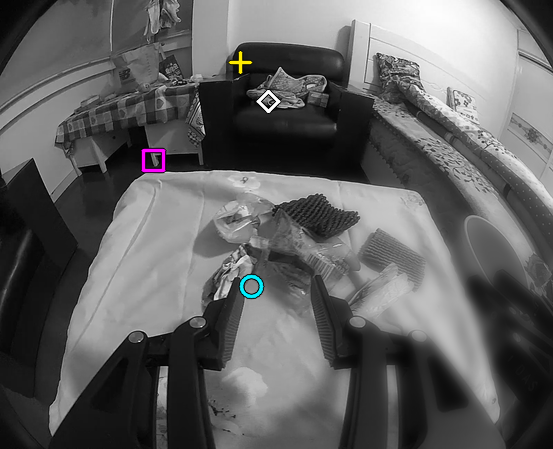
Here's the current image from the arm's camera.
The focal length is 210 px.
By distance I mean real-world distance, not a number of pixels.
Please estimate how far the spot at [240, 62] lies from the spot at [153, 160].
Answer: about 91.3 cm
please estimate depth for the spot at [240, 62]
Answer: about 114.7 cm
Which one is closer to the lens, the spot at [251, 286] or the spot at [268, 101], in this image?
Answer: the spot at [251, 286]
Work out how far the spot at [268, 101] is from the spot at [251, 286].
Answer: about 111.4 cm
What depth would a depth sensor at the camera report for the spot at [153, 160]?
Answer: about 122.1 cm
